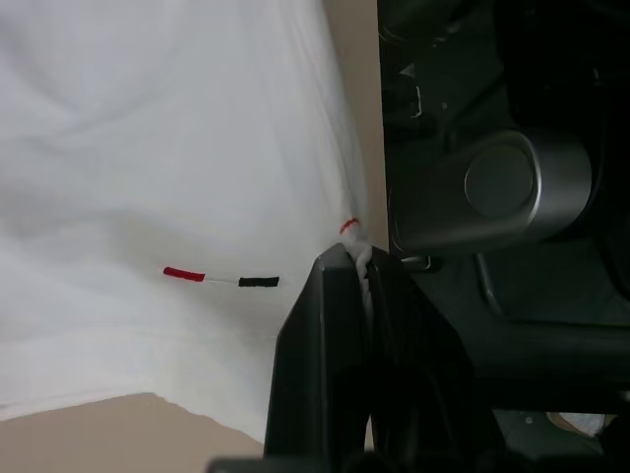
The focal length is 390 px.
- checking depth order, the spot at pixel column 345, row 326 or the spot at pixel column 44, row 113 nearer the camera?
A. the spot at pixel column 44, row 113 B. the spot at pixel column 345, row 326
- B.
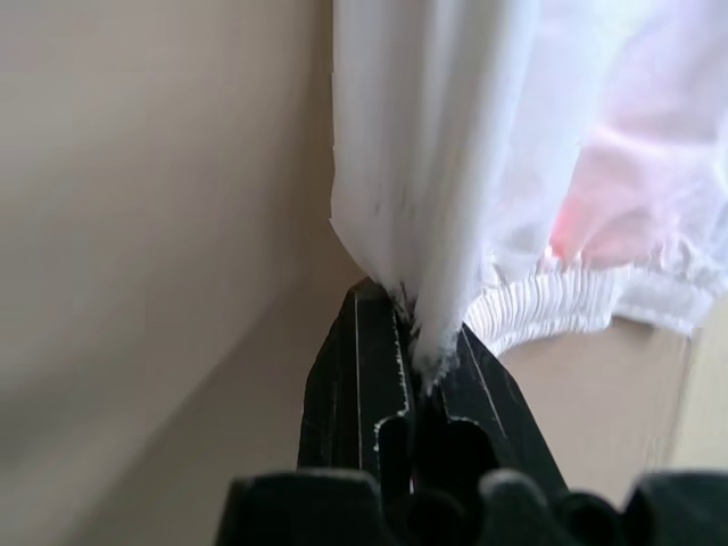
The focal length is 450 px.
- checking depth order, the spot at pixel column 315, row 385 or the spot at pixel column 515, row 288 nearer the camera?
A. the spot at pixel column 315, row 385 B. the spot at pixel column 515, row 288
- A.
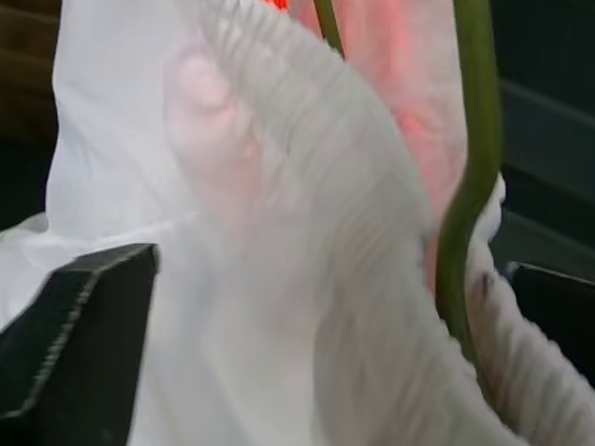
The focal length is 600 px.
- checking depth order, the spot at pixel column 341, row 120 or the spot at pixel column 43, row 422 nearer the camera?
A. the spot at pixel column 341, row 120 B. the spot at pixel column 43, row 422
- B.
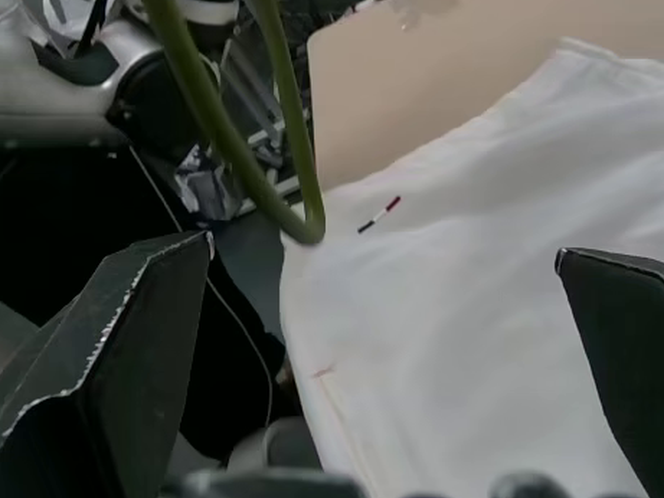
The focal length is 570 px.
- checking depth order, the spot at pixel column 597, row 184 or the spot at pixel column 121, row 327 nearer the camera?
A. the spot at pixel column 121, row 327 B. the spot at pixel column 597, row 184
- A.
